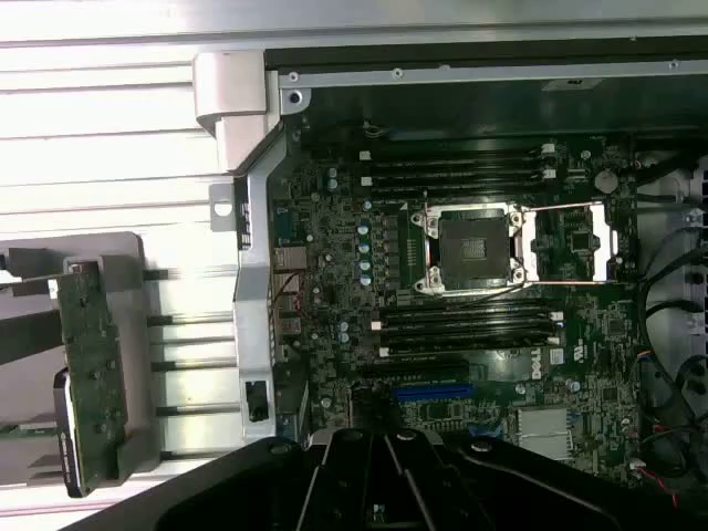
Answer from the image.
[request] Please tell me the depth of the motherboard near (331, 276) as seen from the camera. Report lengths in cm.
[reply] About 35.7 cm.
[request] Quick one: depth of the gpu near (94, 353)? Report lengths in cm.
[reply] About 31.8 cm.
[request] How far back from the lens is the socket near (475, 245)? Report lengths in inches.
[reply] About 14.1 in.
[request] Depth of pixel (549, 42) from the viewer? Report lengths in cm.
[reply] About 20.9 cm.
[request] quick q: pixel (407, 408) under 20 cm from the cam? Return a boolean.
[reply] False
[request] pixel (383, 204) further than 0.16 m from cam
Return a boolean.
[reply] True
